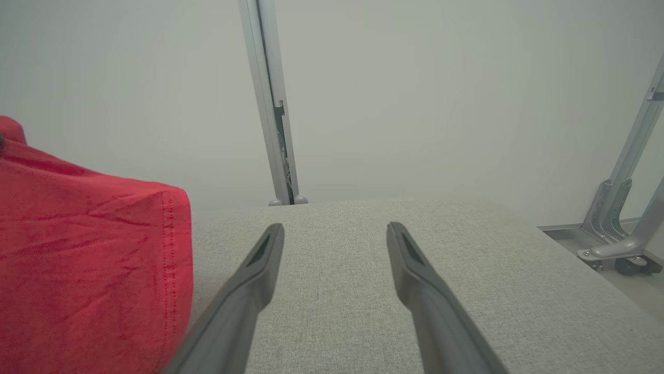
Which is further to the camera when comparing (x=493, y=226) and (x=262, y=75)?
(x=262, y=75)

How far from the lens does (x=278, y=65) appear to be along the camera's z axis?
23.65 inches

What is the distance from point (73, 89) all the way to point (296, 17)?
56.1 cm

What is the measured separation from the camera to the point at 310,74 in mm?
611

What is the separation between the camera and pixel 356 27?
0.57 m

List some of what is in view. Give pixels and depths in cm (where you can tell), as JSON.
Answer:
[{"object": "grey metal post", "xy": [270, 104], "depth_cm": 63.9}, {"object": "garment", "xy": [93, 260]}]

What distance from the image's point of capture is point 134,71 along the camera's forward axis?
582 mm

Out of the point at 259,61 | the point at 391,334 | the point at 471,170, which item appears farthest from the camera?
the point at 471,170

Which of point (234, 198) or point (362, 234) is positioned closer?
point (362, 234)

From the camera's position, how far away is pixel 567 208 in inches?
31.76

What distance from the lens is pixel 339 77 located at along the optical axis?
24.28 inches

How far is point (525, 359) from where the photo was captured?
0.19m

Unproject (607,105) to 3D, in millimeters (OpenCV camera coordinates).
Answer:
(751, -277, 653)

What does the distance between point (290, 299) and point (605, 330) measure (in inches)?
10.63

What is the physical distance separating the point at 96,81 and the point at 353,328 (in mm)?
792

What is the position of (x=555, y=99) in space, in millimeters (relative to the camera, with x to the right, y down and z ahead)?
(589, -283, 648)

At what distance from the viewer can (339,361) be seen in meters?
0.19

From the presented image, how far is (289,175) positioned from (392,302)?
56.2 cm
